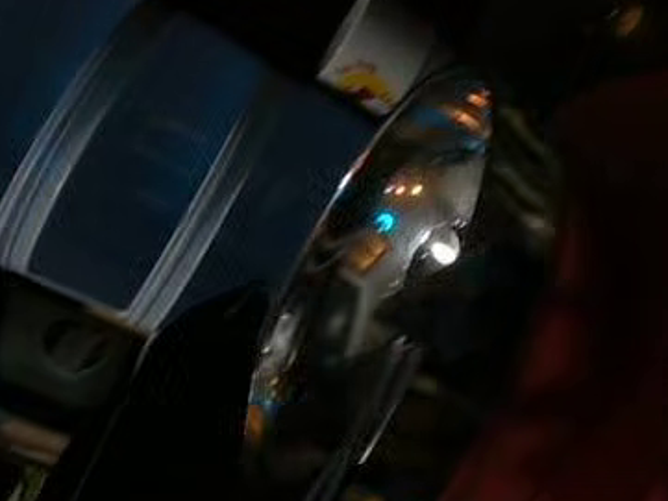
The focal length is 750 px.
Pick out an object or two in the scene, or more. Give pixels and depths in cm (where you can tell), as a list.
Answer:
- translucent stacked container [74, 141]: 30.2 cm
- steel bowl [371, 346]
- red plate [648, 307]

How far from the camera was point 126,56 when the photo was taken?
12.04 inches

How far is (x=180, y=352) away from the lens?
94 mm

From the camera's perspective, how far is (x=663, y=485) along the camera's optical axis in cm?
14.2

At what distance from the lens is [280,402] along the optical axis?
0.688 feet

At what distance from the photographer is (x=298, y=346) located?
0.708 feet

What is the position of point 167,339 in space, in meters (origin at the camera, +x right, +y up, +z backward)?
(-0.020, -0.011, -0.097)

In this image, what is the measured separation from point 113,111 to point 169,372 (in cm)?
23.2

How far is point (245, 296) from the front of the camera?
109 mm

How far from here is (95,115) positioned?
30.1 cm

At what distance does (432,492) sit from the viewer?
0.14 meters

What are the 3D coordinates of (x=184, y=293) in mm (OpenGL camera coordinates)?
(-60, -16, -317)
